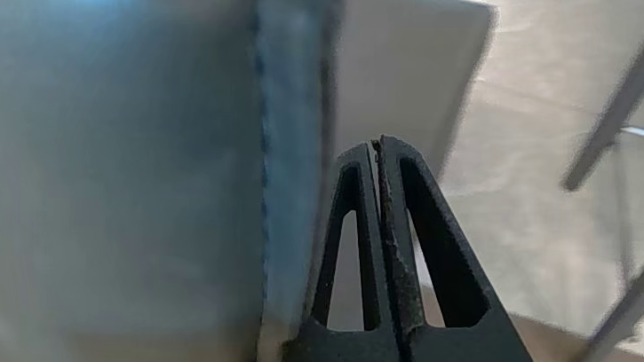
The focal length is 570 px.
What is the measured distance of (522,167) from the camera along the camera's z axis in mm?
1188

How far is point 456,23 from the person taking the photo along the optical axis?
433 millimetres

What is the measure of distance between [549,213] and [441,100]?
822mm

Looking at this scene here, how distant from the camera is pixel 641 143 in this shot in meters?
1.28

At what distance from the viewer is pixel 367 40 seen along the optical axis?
0.41 meters

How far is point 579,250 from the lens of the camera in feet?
3.46

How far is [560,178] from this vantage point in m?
1.18

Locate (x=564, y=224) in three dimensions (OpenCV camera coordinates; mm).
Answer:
(468, 84, 1091)

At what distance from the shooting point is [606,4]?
1.69 m

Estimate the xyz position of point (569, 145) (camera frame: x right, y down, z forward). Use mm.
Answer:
(549, -78, 1251)

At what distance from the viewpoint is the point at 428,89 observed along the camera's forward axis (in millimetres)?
385

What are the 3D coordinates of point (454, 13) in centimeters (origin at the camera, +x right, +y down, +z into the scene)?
(10.4, -13.1, 44.4)

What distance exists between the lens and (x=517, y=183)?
45.59 inches

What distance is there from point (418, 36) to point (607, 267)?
0.80 meters
